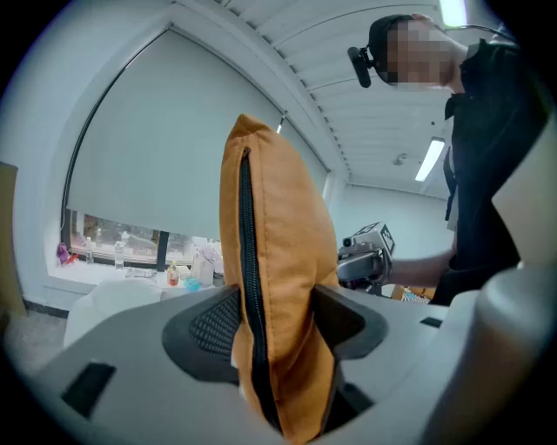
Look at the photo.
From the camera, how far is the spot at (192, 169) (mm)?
950 millimeters, roughly.
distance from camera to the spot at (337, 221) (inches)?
It's roughly 133.1 inches from the lens.
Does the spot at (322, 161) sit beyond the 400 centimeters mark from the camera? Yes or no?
No
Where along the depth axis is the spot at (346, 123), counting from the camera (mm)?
1762 millimeters, roughly.
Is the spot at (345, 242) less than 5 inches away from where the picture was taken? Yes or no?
No
